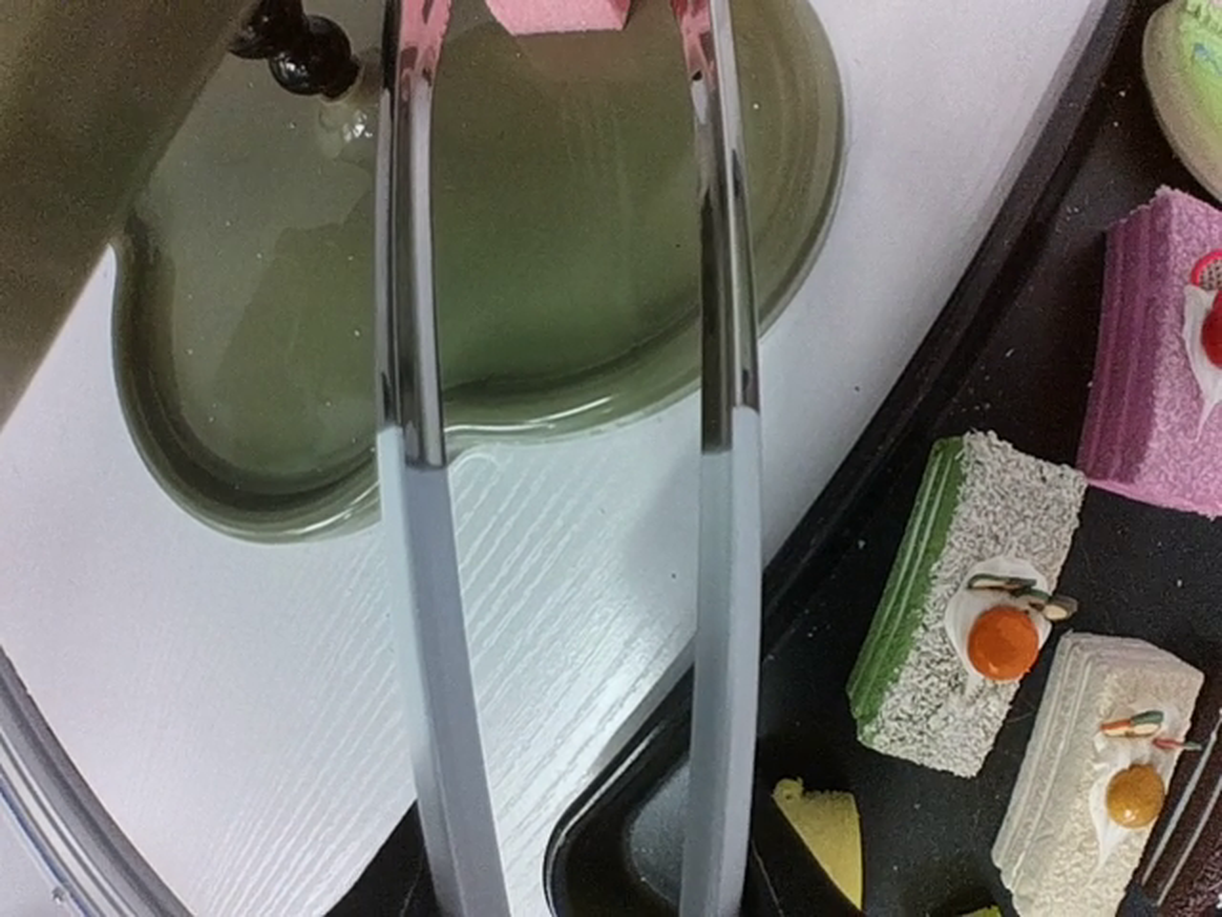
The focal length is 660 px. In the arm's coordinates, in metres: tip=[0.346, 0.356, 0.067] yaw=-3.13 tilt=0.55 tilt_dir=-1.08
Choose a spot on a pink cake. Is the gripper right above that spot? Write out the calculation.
Pink cake: pixel (1152, 440)
Spot straight below the gripper: (648, 702)
Error right in the image ~ 0.106 m
Error up in the image ~ 0.055 m
Image right, in the arm's axes = (cos(yaw), sin(yaw)) = (cos(-3.13), sin(-3.13)) = (-1.000, -0.012)
Image up, in the arm's axes = (-sin(yaw), cos(yaw)) = (0.012, -1.000)
Move = error right * image right + error up * image up = 0.106 * (-1.000, -0.012) + 0.055 * (0.012, -1.000) = (-0.105, -0.056) m
Goal = tip + move = (0.346, 0.356) + (-0.105, -0.056) = (0.241, 0.300) m
Distance to move = sqrt((-0.105)**2 + (-0.056)**2) = 0.119 m
Lined up (within 0.02 m)? 0.119 >= 0.02, so no
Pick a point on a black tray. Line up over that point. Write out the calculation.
Black tray: pixel (1003, 363)
Spot straight below the gripper: (648, 702)
Error right in the image ~ 0.084 m
Error up in the image ~ 0.074 m
Image right, in the arm's axes = (cos(yaw), sin(yaw)) = (cos(-3.13), sin(-3.13)) = (-1.000, -0.012)
Image up, in the arm's axes = (-sin(yaw), cos(yaw)) = (0.012, -1.000)
Move = error right * image right + error up * image up = 0.084 * (-1.000, -0.012) + 0.074 * (0.012, -1.000) = (-0.083, -0.075) m
Goal = tip + move = (0.346, 0.356) + (-0.083, -0.075) = (0.263, 0.281) m
Distance to move = sqrt((-0.083)**2 + (-0.075)**2) = 0.112 m
Lined up before moving (within 0.02 m)? 0.112 >= 0.02, so no
